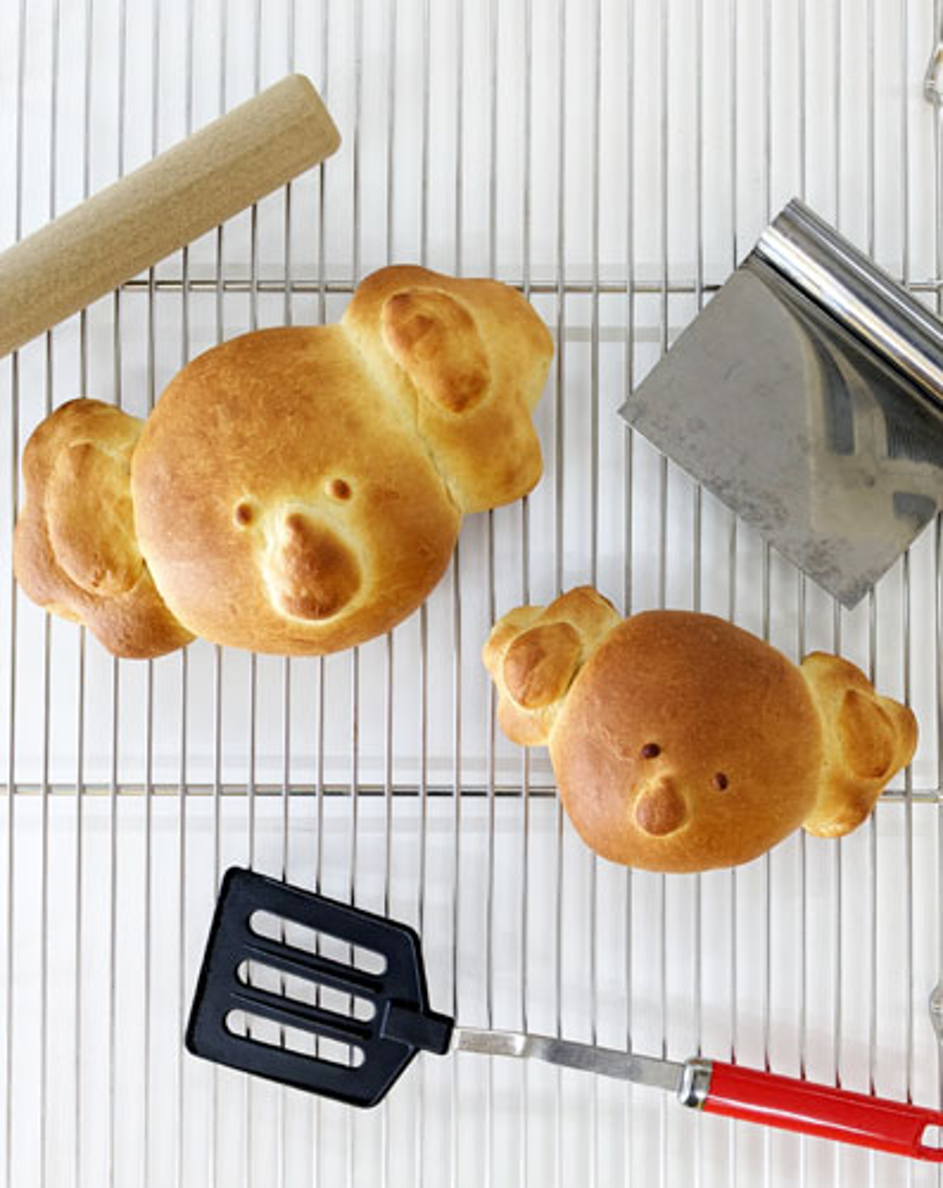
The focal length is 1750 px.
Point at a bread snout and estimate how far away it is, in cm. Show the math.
Pixel: (309, 569)
Edge pixels: (286, 514), (331, 616)
Size in the image = √((331 − 286)² + (616 − 514)²) = 111 px
Actual size ≈ 4.8 cm
Distance = focal length × actual size ÷ size in the image = 1750 × 4.8 ÷ 111 = 75.7 cm
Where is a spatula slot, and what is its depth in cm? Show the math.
Pixel: (317, 942)
Edge pixels: (250, 918), (385, 968)
Size in the image = √((385 − 250)² + (968 − 918)²) = 144 px
Actual size ≈ 7.1 cm
Distance = focal length × actual size ÷ size in the image = 1750 × 7.1 ÷ 144 = 86.3 cm
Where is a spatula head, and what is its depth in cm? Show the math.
Pixel: (355, 991)
Edge pixels: (207, 944), (445, 1051)
Size in the image = √((445 − 207)² + (1051 − 944)²) = 261 px
Actual size ≈ 12.4 cm
Distance = focal length × actual size ÷ size in the image = 1750 × 12.4 ÷ 261 = 83.1 cm
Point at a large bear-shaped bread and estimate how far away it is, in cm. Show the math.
Pixel: (290, 476)
Edge pixels: (29, 590), (552, 352)
Size in the image = √((552 − 29)² + (590 − 352)²) = 575 px
Actual size ≈ 25.5 cm
Distance = focal length × actual size ÷ size in the image = 1750 × 25.5 ÷ 575 = 77.6 cm
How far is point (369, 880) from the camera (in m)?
0.859
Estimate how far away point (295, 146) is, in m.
0.801
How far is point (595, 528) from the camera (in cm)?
84.1
